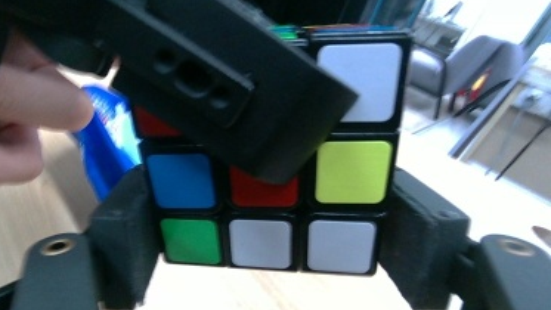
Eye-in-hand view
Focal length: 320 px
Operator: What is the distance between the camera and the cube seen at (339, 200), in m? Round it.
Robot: Somewhere near 0.08 m.
